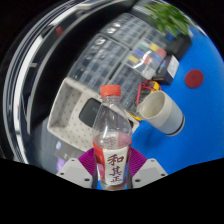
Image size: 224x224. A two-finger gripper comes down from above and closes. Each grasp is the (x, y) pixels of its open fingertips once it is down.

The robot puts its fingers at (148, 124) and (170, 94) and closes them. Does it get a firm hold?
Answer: Yes

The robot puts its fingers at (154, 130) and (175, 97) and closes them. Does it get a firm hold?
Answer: Yes

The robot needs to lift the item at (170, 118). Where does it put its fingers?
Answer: [[146, 124], [169, 93]]

